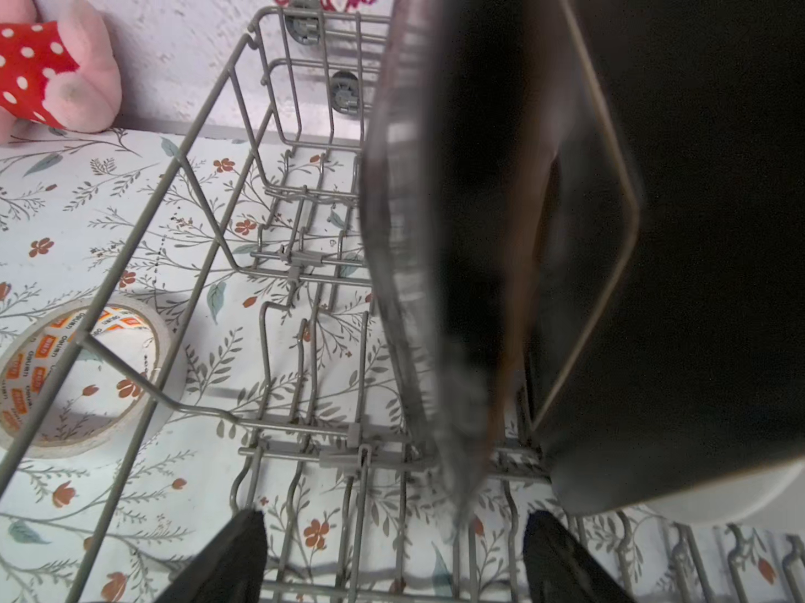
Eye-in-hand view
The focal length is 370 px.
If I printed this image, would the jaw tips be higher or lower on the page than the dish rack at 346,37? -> The jaw tips are lower in the image.
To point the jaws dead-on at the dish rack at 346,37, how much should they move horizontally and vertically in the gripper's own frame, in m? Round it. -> You'd move 0.04 m left and 0.15 m up.
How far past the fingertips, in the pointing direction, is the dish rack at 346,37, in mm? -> 308 mm along the approach axis.
